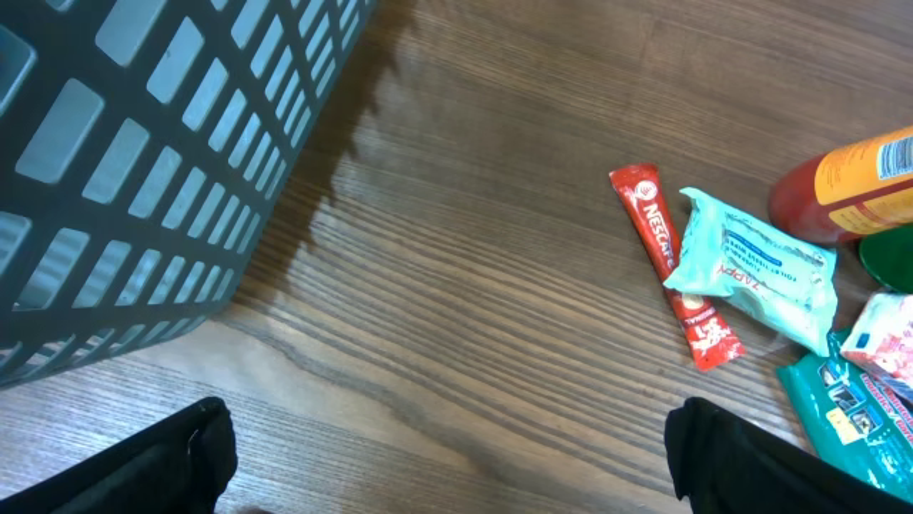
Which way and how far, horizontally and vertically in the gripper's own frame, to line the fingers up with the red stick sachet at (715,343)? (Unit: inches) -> right: 7.0 inches, then down: 4.7 inches
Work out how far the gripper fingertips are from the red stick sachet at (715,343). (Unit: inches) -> ~11.2 inches
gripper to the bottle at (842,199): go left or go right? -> right
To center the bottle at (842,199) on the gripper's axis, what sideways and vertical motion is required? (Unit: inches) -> right: 9.4 inches, then down: 0.8 inches
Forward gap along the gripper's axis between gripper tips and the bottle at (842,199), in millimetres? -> ~202 millimetres
